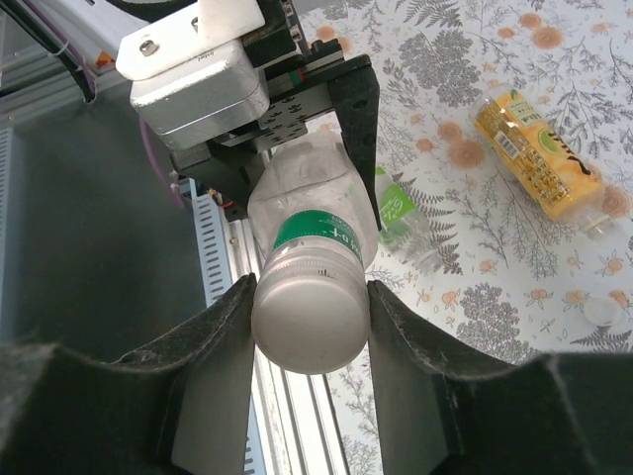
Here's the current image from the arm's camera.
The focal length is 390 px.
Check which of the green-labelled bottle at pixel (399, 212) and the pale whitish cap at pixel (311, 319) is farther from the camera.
The green-labelled bottle
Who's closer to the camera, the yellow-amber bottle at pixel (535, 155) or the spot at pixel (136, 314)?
The yellow-amber bottle at pixel (535, 155)
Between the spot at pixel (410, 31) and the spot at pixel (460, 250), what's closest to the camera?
The spot at pixel (460, 250)
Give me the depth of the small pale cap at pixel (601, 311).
41.6 centimetres
